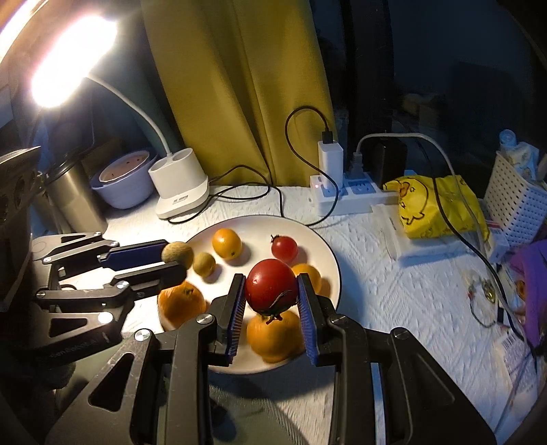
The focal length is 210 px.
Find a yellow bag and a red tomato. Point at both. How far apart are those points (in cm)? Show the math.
Yellow bag: at (422, 220), depth ~ 17.5 cm
Red tomato: at (283, 246), depth ~ 20.4 cm
Difference across the image ~ 14.5 cm
Depth difference = 20.4 - 17.5 = 2.9 cm
Total distance = sqrt(difference across the image**2 + depth difference**2) = sqrt(14.5**2 + 2.9**2) = 14.8 cm
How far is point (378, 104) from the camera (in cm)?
24.4
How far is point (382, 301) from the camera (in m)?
0.168
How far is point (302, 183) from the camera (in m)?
0.326
